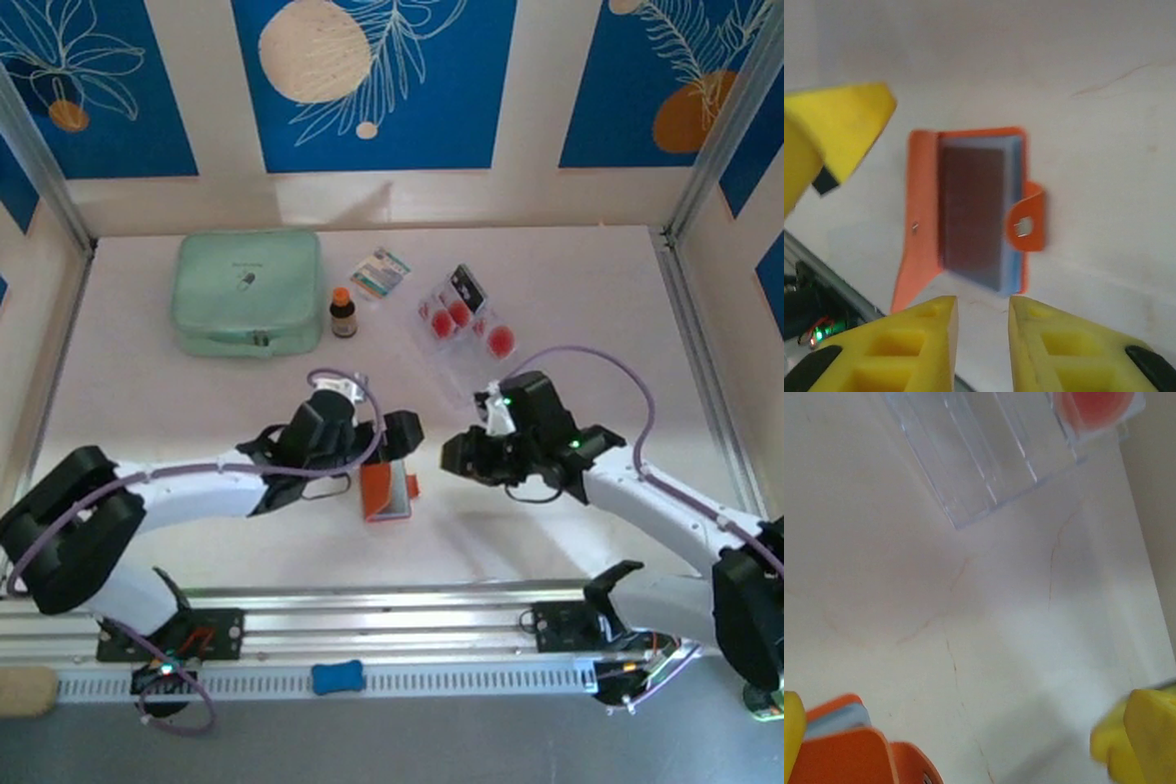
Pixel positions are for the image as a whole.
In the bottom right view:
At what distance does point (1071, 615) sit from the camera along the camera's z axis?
1.051 feet

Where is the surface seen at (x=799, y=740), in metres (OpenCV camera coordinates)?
(-0.053, 0.045, 0.090)

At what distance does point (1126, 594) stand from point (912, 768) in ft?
1.20

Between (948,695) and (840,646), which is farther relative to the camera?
(948,695)

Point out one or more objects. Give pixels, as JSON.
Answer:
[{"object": "clear plastic organizer", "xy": [983, 457]}, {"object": "card holder", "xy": [856, 755]}]

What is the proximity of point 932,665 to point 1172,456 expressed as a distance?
58.5cm

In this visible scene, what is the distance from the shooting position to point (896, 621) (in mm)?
179

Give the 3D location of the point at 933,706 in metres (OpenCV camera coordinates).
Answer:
(-0.027, 0.069, 0.186)

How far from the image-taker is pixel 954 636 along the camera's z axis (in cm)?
20.8

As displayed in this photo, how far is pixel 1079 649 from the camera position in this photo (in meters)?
0.32

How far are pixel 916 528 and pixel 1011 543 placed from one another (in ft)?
0.32

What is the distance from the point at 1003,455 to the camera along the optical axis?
23.0 centimetres

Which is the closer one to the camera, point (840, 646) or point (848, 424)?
point (840, 646)

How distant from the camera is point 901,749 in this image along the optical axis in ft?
0.53

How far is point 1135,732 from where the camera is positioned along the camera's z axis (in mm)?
92

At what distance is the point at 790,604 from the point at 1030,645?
0.596 feet

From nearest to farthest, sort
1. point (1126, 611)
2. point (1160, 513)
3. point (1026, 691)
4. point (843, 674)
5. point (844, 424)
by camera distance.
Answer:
point (843, 674), point (844, 424), point (1026, 691), point (1126, 611), point (1160, 513)

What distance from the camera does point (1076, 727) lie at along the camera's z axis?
289mm
